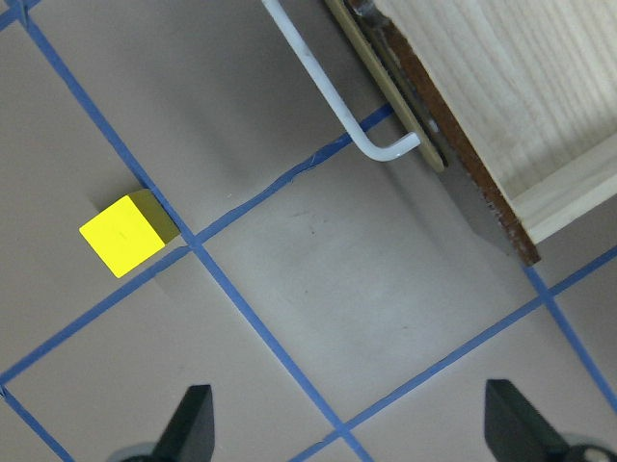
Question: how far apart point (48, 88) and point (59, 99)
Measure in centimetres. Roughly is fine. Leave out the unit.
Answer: 1

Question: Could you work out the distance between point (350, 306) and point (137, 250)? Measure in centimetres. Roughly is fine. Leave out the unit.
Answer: 20

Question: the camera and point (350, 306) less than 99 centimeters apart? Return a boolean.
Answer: True

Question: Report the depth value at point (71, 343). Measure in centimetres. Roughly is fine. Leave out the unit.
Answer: 43

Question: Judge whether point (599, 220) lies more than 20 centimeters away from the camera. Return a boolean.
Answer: True

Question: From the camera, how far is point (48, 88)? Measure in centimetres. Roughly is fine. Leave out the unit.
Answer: 37

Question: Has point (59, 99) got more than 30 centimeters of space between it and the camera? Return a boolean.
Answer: True

